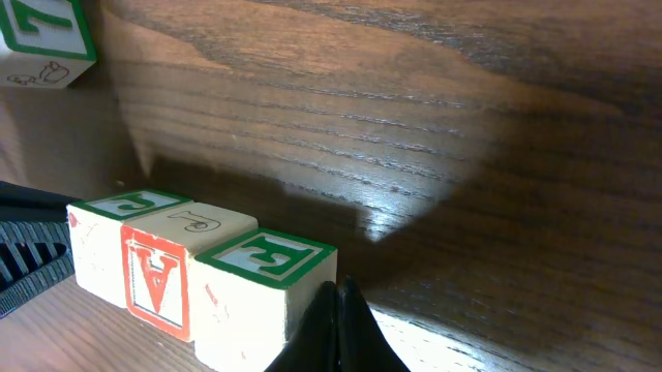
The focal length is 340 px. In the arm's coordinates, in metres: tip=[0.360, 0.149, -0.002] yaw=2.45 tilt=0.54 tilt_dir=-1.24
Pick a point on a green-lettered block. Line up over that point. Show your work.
Green-lettered block: pixel (271, 284)
Going straight down, the gripper lands at: (327, 307)
Gap right in the picture ~ -0.007 m
Gap up in the picture ~ 0.013 m
Picture right, in the arm's axes = (cos(yaw), sin(yaw)) = (cos(2.45), sin(2.45)) = (-0.770, 0.638)
Picture up, in the arm's axes = (-sin(yaw), cos(yaw)) = (-0.638, -0.770)
Move = gap right * picture right + gap up * picture up = -0.007 * (-0.770, 0.638) + 0.013 * (-0.638, -0.770) = (-0.003, -0.014) m
Target = tip + move = (0.360, 0.149) + (-0.003, -0.014) = (0.357, 0.135) m
Length of the move = sqrt((-0.003)**2 + (-0.014)**2) = 0.014 m
Lined up already (within 0.02 m)? 0.014 < 0.02, so yes
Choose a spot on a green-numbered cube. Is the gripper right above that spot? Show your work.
Green-numbered cube: pixel (41, 37)
Going straight down, the gripper lands at: (327, 307)
Gap right in the picture ~ -0.112 m
Gap up in the picture ~ 0.084 m
Picture right, in the arm's axes = (cos(yaw), sin(yaw)) = (cos(2.45), sin(2.45)) = (-0.770, 0.638)
Picture up, in the arm's axes = (-sin(yaw), cos(yaw)) = (-0.638, -0.770)
Move = gap right * picture right + gap up * picture up = -0.112 * (-0.770, 0.638) + 0.084 * (-0.638, -0.770) = (0.033, -0.136) m
Target = tip + move = (0.360, 0.149) + (0.033, -0.136) = (0.393, 0.013) m
Length of the move = sqrt(0.033**2 + (-0.136)**2) = 0.140 m
Lined up (within 0.02 m)? 0.140 >= 0.02, so no
